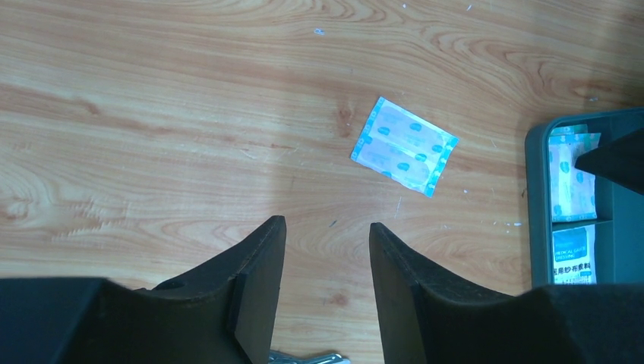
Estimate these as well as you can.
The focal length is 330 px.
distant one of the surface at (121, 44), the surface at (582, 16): The surface at (582, 16)
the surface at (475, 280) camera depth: 0.334 metres
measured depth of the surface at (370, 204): 0.309 metres
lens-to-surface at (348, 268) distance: 0.312 metres
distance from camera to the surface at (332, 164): 0.300 metres
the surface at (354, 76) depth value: 0.295 metres
